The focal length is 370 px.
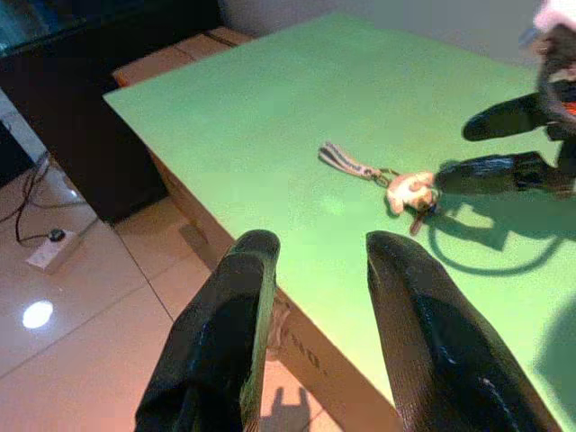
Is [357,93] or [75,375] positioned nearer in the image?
[357,93]

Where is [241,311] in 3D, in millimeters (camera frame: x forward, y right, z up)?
(63, -9, -16)

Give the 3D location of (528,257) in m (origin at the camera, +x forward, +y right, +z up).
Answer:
(0.274, 0.180, -0.028)

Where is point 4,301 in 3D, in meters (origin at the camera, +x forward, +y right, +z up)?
(0.907, -0.720, -0.200)

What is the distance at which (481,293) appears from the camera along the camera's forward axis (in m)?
0.257

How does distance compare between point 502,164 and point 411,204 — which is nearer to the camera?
point 502,164

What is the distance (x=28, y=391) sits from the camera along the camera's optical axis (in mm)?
767

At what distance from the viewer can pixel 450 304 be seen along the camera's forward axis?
6.5 cm

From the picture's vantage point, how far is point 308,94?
461 mm

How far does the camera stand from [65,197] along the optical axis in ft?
3.697

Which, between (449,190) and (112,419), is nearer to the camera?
(449,190)

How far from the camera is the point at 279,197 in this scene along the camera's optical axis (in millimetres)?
336

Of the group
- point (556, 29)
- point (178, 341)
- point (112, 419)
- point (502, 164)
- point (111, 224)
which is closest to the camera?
point (178, 341)

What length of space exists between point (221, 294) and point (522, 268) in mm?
274

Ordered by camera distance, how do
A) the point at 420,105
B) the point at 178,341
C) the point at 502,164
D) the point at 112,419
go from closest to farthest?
1. the point at 178,341
2. the point at 502,164
3. the point at 420,105
4. the point at 112,419

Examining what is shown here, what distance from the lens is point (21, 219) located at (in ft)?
3.548

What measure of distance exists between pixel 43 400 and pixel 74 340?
126 millimetres

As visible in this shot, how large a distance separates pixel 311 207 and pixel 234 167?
9.7cm

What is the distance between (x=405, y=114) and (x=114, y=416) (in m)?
0.764

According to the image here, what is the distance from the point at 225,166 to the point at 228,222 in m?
0.078

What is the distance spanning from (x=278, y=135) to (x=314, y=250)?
0.545ft

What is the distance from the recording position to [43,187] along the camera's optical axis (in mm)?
1166

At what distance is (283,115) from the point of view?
1.414 ft
